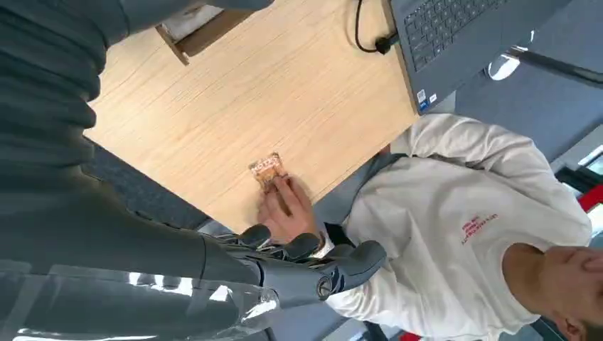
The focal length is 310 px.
Q1. For this image, is the camera closer to the surface at 350,211 or not, when compared with the surface at 483,254? Answer yes or no.
A1. no

Q2. For this image, is the camera closer to the surface at 468,304 or not, when compared with the surface at 414,142? Answer yes or no.
A2. yes

Q3. For this image, is the camera closer to the surface at 329,104 or not, when compared with the surface at 119,172? Answer yes or no.
A3. yes

Q4. Please give distance of the surface at 414,142 from the surface at 329,104. [metres]
A4. 0.319

Q5. What depth does the camera see the surface at 246,141 at, in metres?
A5. 0.472

